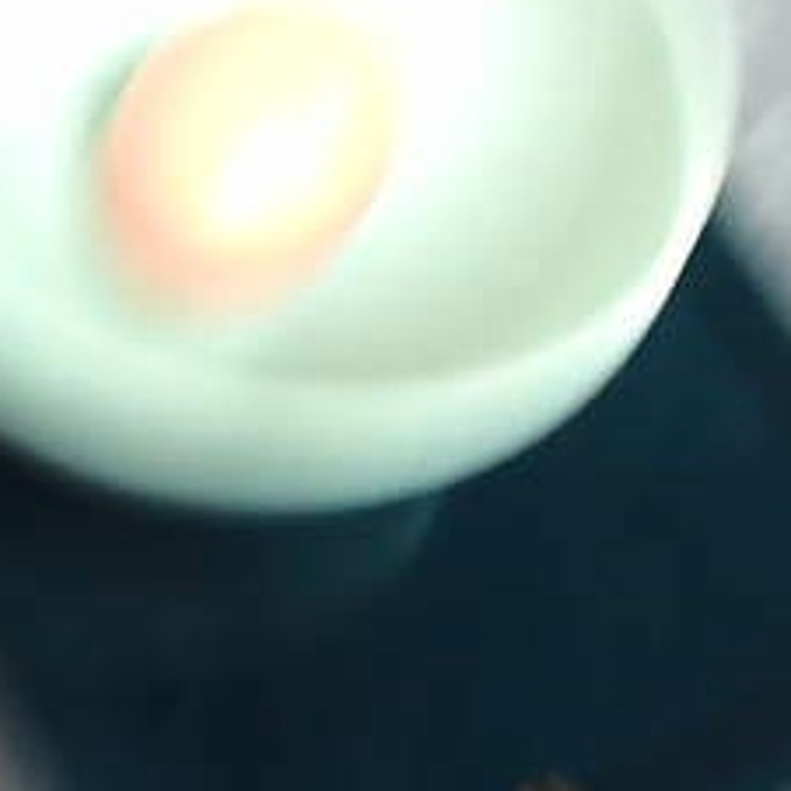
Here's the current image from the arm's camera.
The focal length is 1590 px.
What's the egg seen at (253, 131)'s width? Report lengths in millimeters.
Close to 50 mm.
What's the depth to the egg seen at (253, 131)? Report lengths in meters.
About 0.264 m from the camera.
